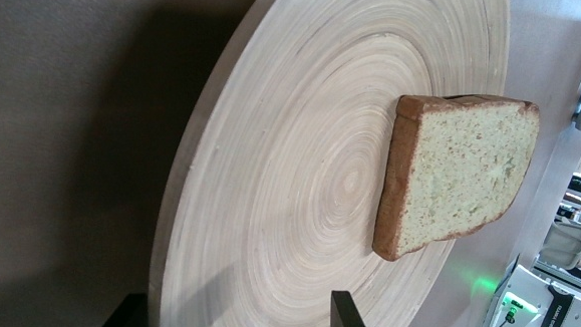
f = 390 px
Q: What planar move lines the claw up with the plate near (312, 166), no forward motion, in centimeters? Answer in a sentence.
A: For a straight-on approach to the plate near (312, 166), shift the end effector 3.5 cm to the right and 5.5 cm up.
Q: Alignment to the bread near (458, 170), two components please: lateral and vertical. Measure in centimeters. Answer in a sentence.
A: The lateral and vertical move bringing the gripper in line with the bread near (458, 170) is 14.6 cm to the right and 4.5 cm up.
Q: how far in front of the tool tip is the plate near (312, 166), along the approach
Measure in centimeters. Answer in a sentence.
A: To be level with the plate near (312, 166), the gripper must still advance 4.6 cm.
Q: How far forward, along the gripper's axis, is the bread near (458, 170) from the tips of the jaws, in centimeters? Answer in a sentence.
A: The bread near (458, 170) lies ahead of the gripper tips, along the gripper axis, by 11.2 cm.
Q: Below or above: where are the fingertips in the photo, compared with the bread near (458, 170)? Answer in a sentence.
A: In the photo, the fingertips are below the bread near (458, 170).
